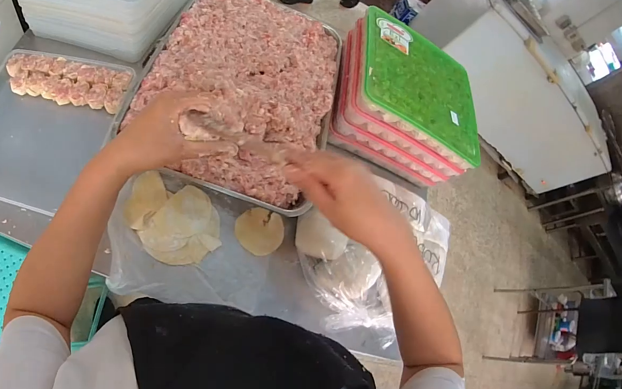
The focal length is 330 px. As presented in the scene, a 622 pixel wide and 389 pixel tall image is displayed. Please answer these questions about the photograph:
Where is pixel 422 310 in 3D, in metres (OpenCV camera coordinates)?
(0.125, 0.118, 0.326)

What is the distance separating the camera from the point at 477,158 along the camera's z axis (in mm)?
615

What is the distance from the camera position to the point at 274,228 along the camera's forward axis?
1.849 ft

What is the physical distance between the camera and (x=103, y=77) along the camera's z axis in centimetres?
47.6

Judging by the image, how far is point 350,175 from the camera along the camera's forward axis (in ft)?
1.033

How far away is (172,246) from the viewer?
470 millimetres

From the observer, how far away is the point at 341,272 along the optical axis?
0.509m

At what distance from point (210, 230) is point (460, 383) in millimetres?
432

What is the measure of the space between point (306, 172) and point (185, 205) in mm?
265

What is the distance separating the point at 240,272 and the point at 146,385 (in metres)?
0.343

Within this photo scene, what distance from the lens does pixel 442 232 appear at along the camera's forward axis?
0.626 metres

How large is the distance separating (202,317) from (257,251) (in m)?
0.271

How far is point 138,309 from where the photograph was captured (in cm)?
24.5

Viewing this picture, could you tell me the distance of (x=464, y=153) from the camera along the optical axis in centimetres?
59.6

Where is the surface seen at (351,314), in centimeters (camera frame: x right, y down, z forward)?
(7.5, 20.2, 54.1)

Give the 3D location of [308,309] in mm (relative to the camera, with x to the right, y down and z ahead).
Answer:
(0, 199, 553)
